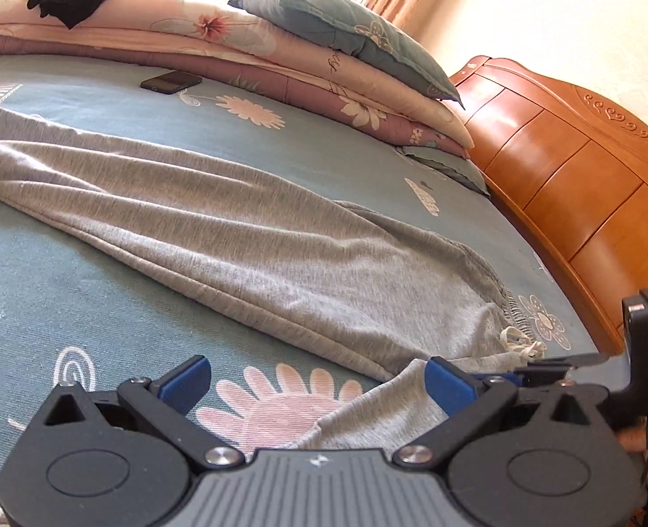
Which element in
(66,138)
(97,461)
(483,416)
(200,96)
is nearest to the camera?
(97,461)

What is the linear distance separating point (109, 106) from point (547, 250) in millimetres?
1135

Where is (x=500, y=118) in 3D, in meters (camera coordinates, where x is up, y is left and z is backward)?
(0.612, -0.733, -1.137)

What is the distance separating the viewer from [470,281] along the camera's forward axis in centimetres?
44.9

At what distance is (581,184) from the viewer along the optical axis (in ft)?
2.616

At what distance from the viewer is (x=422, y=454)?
0.059 meters

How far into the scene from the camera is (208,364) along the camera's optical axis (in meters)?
0.132

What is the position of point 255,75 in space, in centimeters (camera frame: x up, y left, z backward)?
(46.8, 16.6, -71.1)

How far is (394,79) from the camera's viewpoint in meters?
0.836

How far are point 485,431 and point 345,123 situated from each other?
0.901 m

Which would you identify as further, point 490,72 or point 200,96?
point 490,72

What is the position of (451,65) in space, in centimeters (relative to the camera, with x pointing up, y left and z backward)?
(120.9, -77.0, -162.6)

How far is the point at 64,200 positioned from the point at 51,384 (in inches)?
6.11

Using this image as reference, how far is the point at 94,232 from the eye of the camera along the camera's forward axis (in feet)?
0.681

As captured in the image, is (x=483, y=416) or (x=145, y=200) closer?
(x=483, y=416)

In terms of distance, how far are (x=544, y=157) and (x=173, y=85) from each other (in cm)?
114.7

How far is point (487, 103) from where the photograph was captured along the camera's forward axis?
1.214 m

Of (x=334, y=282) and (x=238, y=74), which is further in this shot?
(x=238, y=74)

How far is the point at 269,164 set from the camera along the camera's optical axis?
45.1 centimetres

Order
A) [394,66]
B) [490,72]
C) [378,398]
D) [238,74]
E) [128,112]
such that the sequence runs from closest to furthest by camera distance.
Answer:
[378,398], [128,112], [238,74], [394,66], [490,72]

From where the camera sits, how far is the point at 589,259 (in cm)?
73.4

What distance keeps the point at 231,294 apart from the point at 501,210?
109.7cm

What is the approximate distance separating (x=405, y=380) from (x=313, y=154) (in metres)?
0.434
